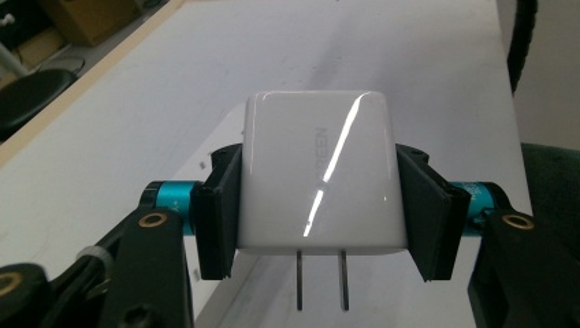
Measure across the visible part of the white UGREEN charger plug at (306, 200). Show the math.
True size: about 5.1 cm
Edges: (241, 200), (401, 200)
Size in pixels = 401 - 241 = 160 px
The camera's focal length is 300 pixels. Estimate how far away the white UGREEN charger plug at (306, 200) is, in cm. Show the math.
Distance from the camera = focal length * true size / size in pixels = 300 * 5.1 / 160 = 9.6 cm
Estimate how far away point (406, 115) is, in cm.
27.3
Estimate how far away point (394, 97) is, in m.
0.292
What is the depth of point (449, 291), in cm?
17.6
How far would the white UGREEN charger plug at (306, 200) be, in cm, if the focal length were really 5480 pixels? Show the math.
Distance from the camera = focal length * true size / size in pixels = 5480 * 5.1 / 160 = 174.7 cm
